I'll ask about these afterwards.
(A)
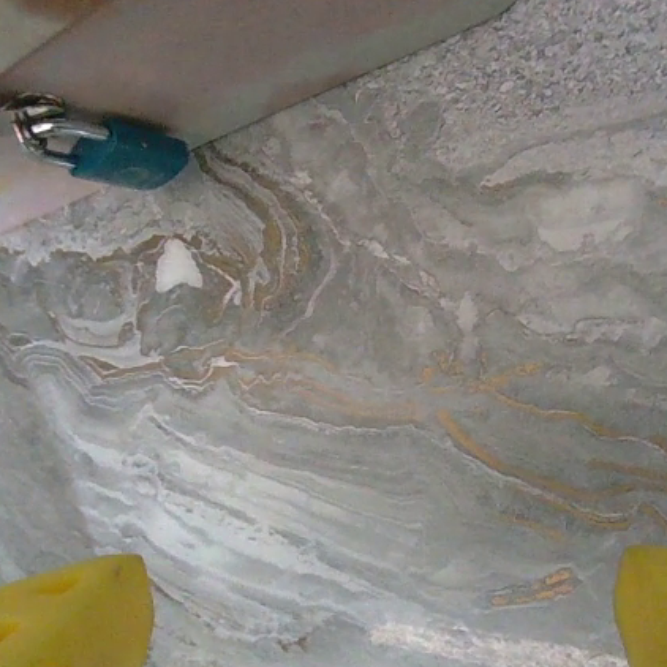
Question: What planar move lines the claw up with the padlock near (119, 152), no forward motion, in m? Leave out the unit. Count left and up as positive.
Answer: [0.073, 0.046]

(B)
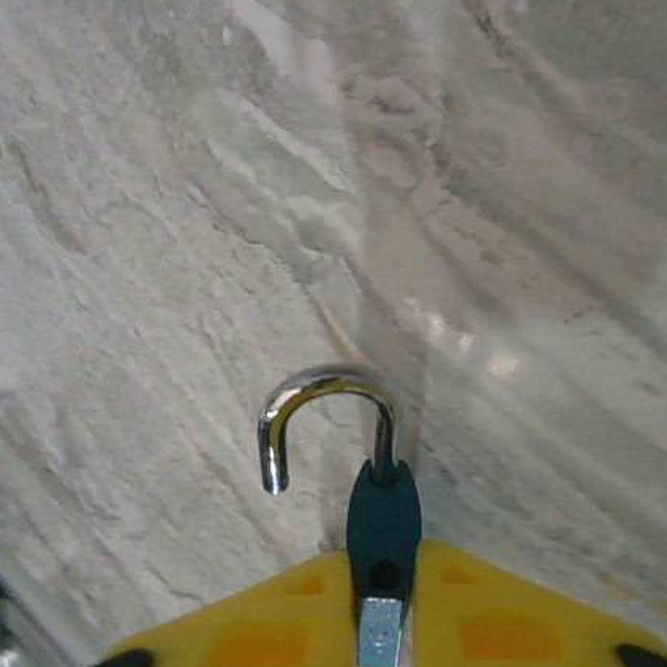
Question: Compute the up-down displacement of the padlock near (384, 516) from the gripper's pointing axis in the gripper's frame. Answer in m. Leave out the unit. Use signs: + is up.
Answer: 0.004

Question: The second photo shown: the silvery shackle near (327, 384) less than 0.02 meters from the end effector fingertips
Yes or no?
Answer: No.

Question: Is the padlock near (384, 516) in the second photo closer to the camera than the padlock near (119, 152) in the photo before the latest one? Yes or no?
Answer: Yes.

